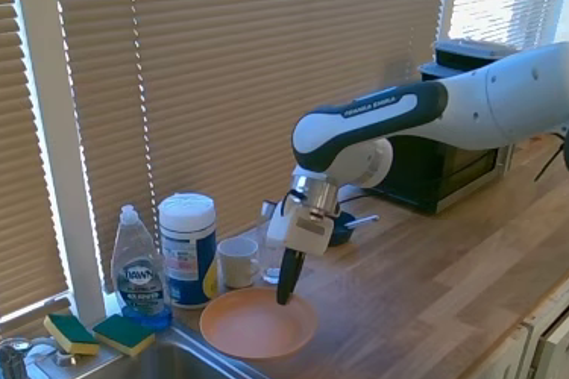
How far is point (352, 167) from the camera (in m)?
0.963
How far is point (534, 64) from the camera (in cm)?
75.0
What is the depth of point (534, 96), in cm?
75.1
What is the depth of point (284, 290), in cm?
109.4
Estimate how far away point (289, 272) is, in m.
1.086
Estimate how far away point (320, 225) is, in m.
1.127
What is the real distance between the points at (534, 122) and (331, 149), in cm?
27.5
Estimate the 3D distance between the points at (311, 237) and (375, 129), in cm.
28.0
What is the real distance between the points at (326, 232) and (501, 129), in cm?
41.3
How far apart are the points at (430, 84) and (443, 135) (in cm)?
7.2
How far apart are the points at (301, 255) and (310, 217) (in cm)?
7.2
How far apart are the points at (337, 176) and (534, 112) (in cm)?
30.7
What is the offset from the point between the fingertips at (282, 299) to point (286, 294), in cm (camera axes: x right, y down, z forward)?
0.5, -0.9, -1.2
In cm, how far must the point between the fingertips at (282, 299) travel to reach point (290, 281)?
4.0
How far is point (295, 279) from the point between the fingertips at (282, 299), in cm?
4.2
